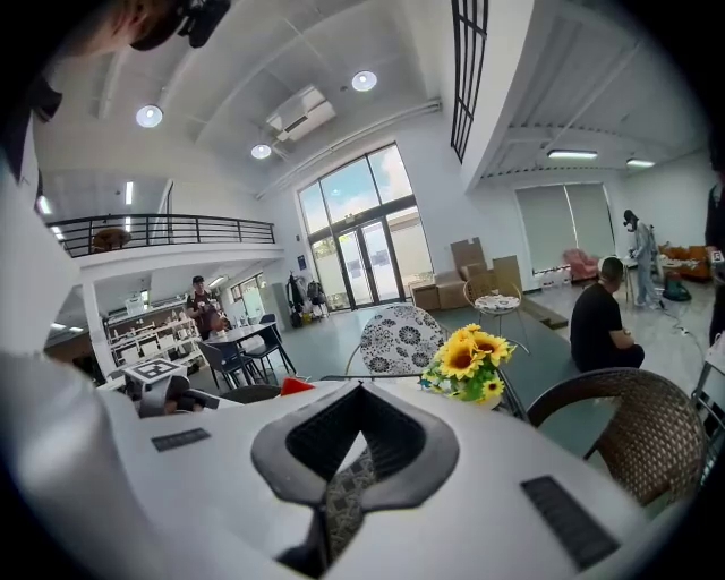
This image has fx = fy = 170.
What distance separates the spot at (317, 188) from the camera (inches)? 170.8
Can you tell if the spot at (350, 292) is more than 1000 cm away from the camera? No.
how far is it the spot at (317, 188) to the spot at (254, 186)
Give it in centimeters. 193.5
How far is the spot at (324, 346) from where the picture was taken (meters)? 2.707
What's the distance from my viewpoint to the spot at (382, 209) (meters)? 3.956
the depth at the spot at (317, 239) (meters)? 4.661
